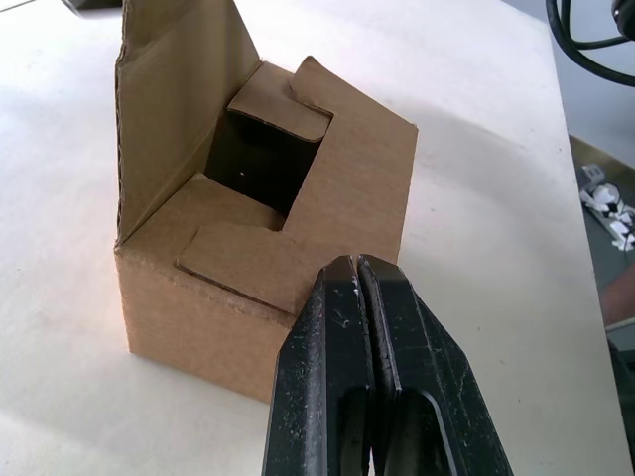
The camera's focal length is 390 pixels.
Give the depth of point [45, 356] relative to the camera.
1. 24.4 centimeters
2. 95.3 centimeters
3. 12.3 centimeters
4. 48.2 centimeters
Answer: 3. 12.3 centimeters
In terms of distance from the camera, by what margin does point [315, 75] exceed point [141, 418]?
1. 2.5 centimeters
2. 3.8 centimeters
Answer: 1. 2.5 centimeters
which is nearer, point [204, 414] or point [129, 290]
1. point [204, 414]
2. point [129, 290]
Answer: 2. point [129, 290]
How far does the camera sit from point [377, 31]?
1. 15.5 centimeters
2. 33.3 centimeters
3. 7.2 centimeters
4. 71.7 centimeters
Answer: 2. 33.3 centimeters
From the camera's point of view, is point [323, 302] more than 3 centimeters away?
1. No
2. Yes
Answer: 2. Yes
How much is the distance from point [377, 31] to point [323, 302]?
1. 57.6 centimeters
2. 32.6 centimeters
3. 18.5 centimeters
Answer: 2. 32.6 centimeters
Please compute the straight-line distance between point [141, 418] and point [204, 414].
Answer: 1.9 centimeters
